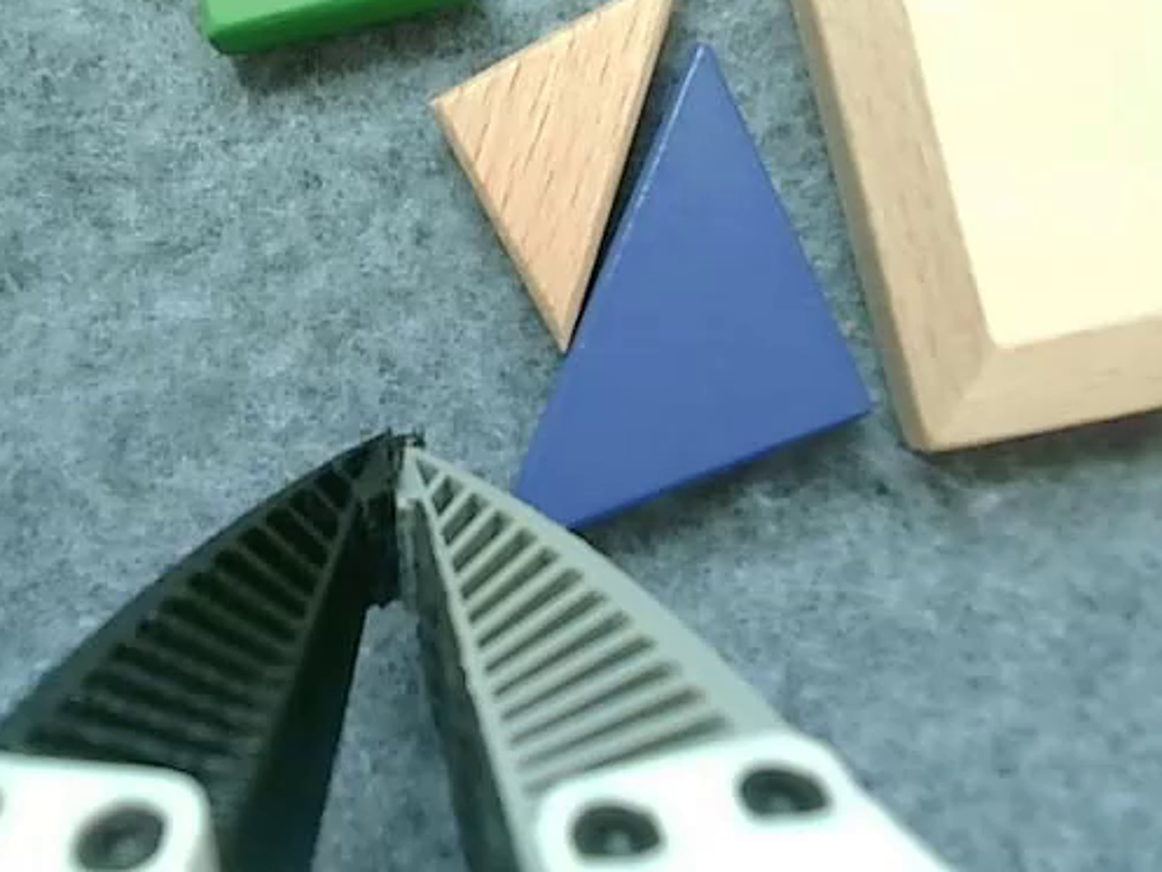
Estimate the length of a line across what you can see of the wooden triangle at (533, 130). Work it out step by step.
Real size ≈ 2.3 cm
Edges: (436, 101), (624, 158)
Apparent size = √((624 − 436)² + (158 − 101)²) = 196 px
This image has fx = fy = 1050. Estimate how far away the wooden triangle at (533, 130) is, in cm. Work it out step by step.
Depth = focal length × real size / apparent size = 1050 × 2.3 / 196 = 12.3 cm
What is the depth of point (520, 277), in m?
0.133
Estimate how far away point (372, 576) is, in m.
0.116
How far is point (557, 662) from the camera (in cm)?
8.9
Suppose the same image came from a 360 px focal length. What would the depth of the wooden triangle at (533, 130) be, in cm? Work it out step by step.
Depth = focal length × real size / apparent size = 360 × 2.3 / 196 = 4.2 cm
